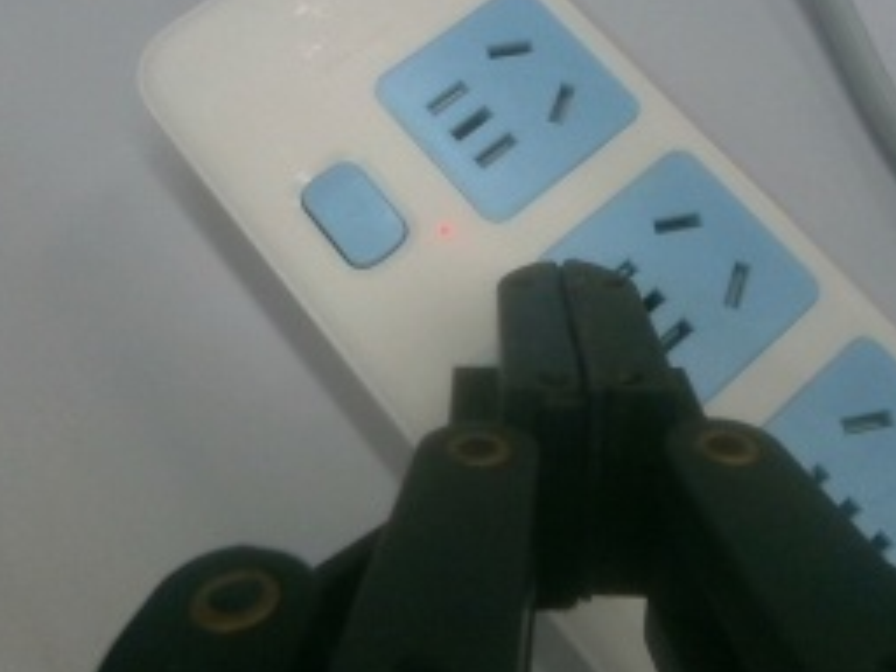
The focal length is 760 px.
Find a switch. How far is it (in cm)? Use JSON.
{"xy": [355, 215], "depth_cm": 12.4}
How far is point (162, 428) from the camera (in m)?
0.141
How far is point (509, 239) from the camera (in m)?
0.123
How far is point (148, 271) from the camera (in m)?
0.149
